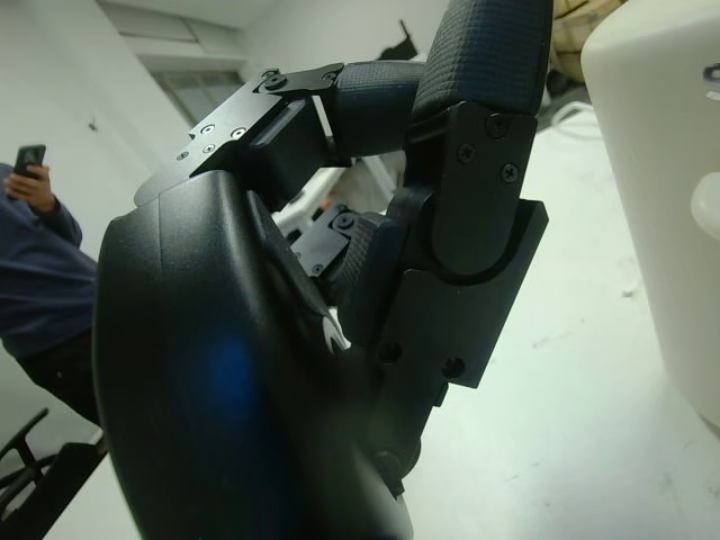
<question>In terms of depth, which comes first from the camera: pixel [644, 429] or pixel [626, 338]?</question>
<answer>Pixel [644, 429].</answer>
<question>what is distance between pixel [510, 414] and pixel [613, 461]
No need to be exact.</question>
<answer>2 inches.</answer>
<question>Is the camera more than 11 inches away from pixel [492, 466]?</question>
<answer>No.</answer>
<question>Pixel [510, 429] or pixel [613, 461], which one's closer?</question>
<answer>Pixel [613, 461].</answer>
